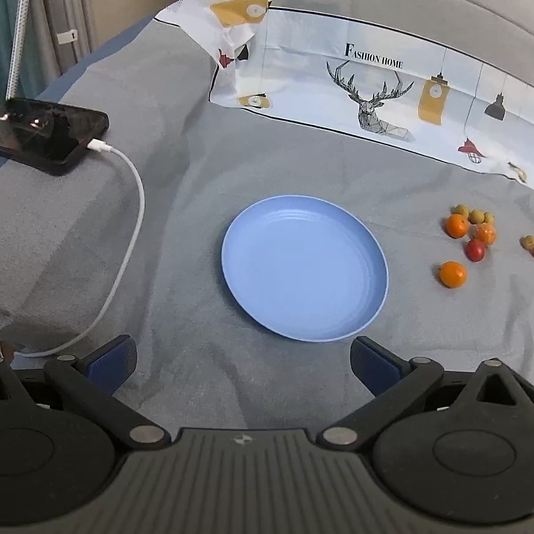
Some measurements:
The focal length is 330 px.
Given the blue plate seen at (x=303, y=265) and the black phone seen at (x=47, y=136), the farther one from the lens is the blue plate.
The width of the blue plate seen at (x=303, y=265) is 19.6 cm.
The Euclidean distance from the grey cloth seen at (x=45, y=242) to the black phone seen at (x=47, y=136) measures 10.3 cm.
